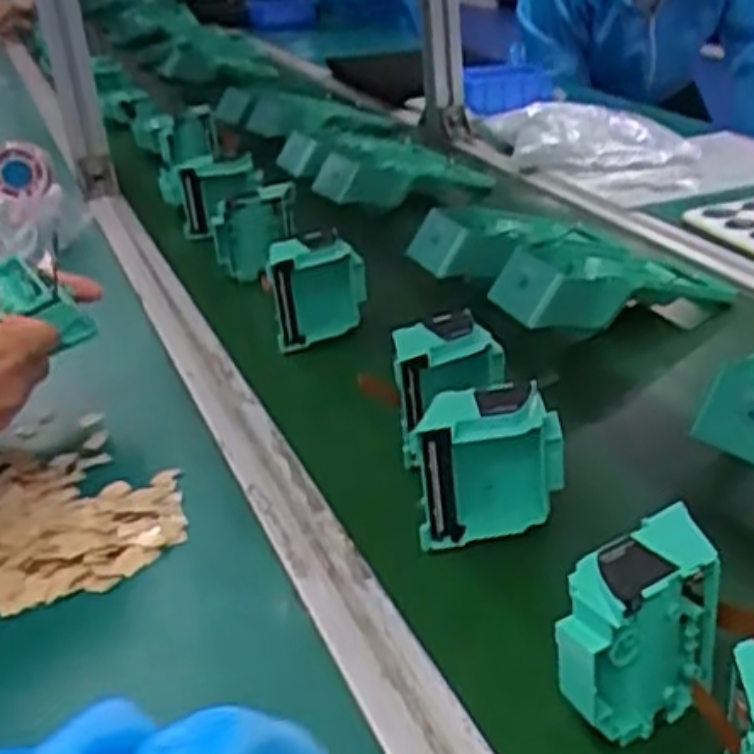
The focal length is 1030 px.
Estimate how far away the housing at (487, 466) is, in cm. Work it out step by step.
Edges: (489, 386), (489, 539)
Real span ≈ 8.2 cm
Span in pixels = 539 - 386 = 153 px
Distance = focal length * real span / span in pixels = 1030 * 8.2 / 153 = 55.2 cm
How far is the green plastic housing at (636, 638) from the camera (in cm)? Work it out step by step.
Edges: (646, 518), (646, 740)
Real span ≈ 9.1 cm
Span in pixels = 740 - 518 = 222 px
Distance = focal length * real span / span in pixels = 1030 * 9.1 / 222 = 42.2 cm
